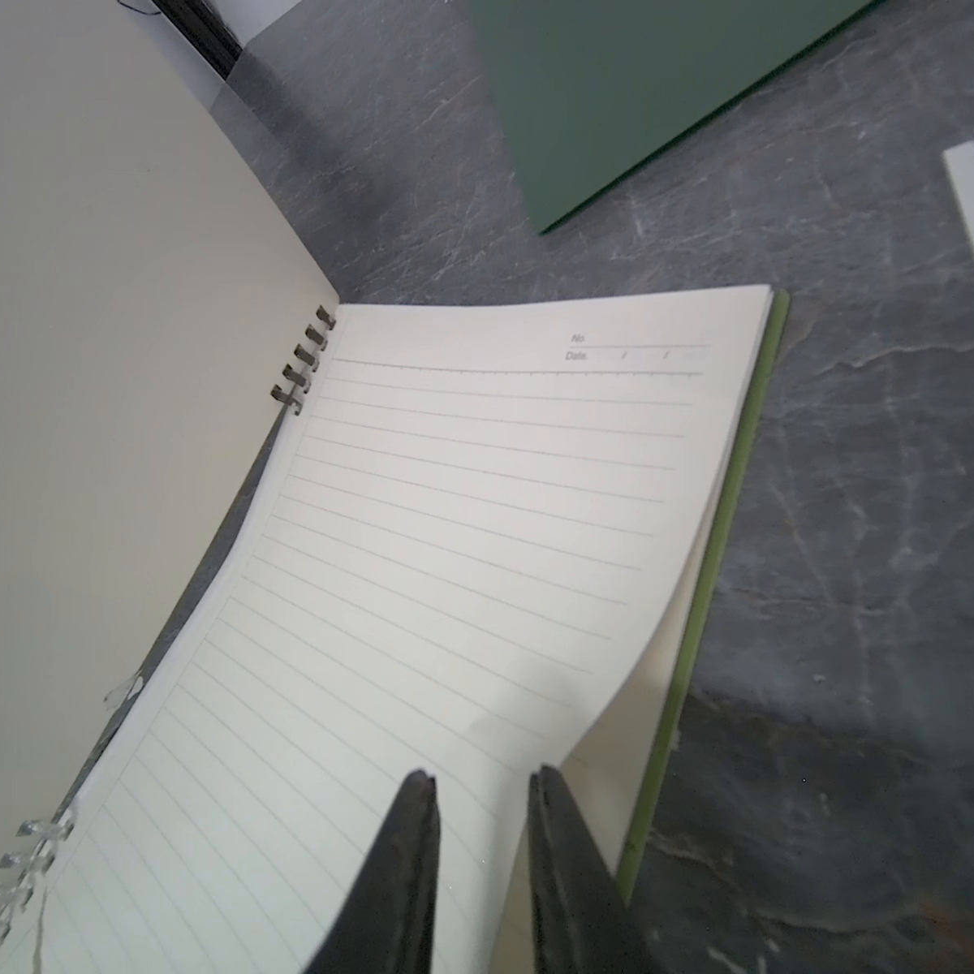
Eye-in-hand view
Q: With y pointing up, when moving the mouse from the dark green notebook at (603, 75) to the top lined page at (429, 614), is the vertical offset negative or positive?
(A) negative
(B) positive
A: (A) negative
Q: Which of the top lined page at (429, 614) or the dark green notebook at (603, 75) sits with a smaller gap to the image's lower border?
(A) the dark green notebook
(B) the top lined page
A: (B) the top lined page
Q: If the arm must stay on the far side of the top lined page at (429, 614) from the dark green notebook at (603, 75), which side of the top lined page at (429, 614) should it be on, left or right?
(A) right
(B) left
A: (B) left
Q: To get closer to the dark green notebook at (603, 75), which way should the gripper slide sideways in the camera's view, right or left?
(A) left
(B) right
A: (B) right
